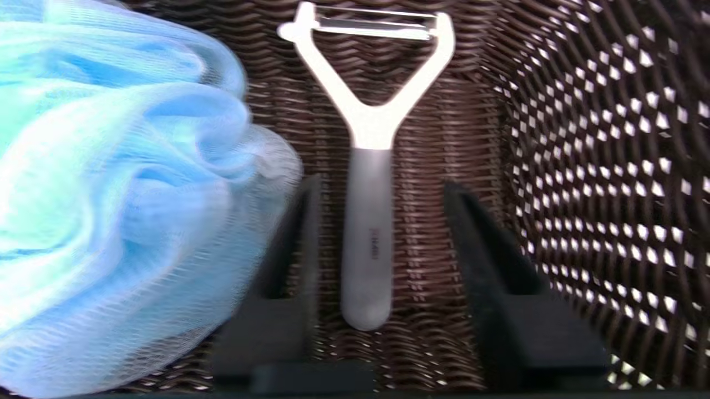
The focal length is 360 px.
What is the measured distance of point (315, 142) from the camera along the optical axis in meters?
0.197

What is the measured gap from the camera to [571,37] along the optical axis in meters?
0.149

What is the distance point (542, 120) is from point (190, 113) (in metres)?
0.155

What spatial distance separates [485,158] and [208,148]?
0.481 feet

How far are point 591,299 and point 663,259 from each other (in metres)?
0.034

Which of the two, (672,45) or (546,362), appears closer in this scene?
(546,362)

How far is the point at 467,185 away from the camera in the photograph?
19.5cm

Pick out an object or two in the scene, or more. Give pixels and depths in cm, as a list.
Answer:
- dark basket (583, 138): 14.9 cm
- peeler (369, 183): 15.4 cm

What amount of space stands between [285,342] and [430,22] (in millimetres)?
145

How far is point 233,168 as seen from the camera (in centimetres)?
11.3

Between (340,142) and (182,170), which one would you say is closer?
(182,170)

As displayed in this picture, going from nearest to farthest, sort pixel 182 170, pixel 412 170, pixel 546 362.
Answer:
1. pixel 546 362
2. pixel 182 170
3. pixel 412 170

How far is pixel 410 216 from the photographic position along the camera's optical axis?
0.192m

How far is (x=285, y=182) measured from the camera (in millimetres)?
134

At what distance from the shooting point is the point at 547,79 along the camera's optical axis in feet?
0.544

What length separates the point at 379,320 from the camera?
162mm

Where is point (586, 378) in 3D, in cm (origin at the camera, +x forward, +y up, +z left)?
(7.0, -3.5, -4.6)

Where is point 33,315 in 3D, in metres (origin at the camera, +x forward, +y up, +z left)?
(0.082, -0.026, 0.074)
